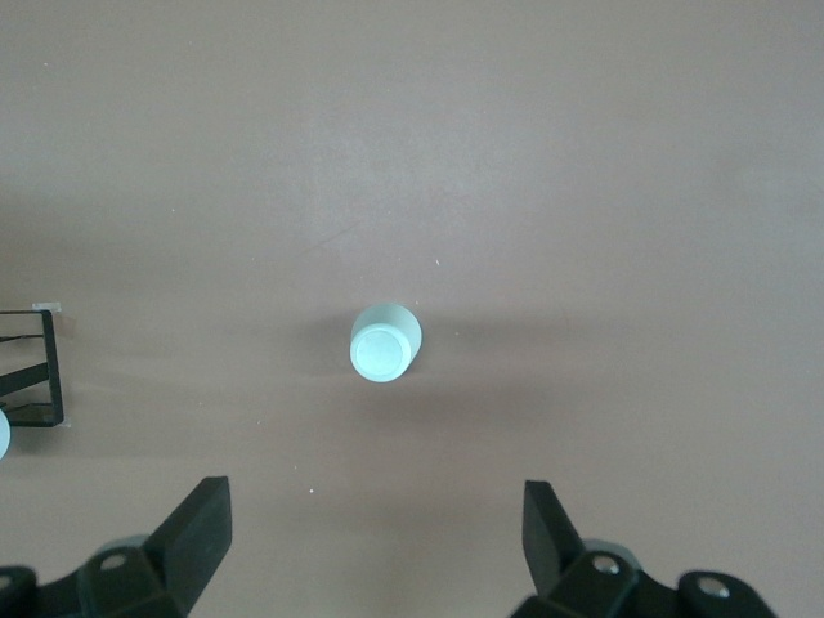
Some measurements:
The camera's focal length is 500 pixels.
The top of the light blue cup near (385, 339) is 8.6 cm above the table.
